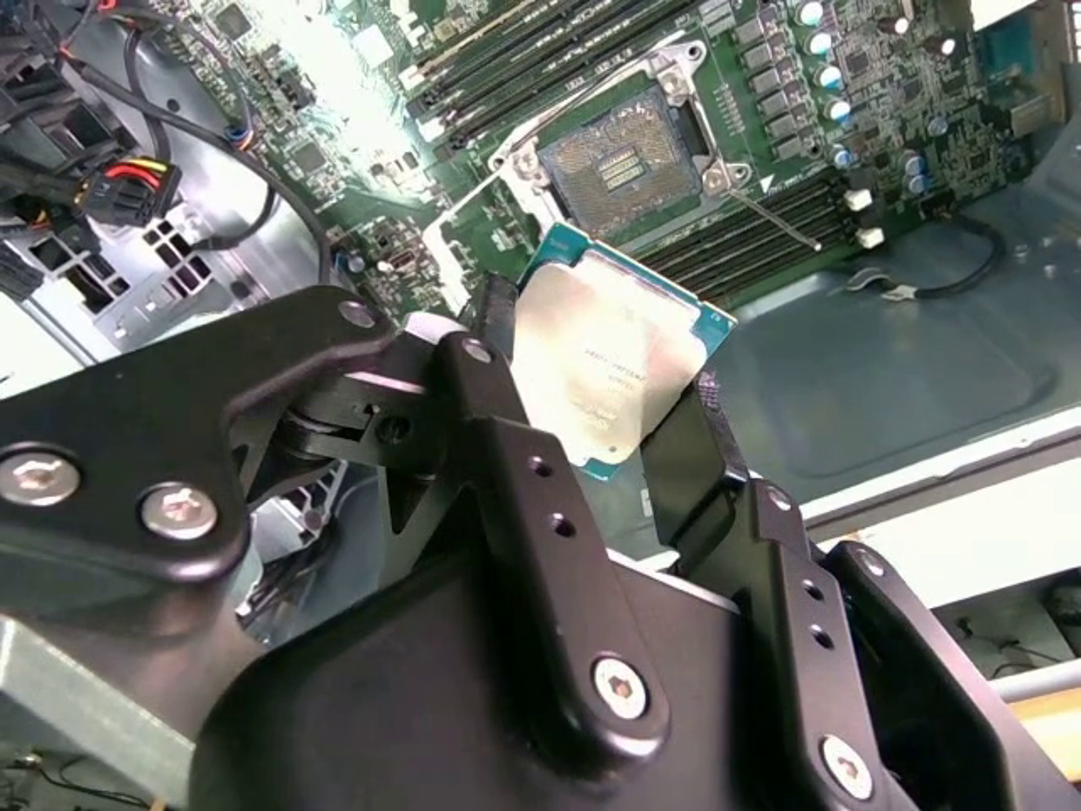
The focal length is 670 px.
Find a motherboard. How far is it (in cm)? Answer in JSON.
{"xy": [745, 144], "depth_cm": 29.4}
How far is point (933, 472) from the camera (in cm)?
20.5
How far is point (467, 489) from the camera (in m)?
0.09
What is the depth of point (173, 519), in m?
0.06
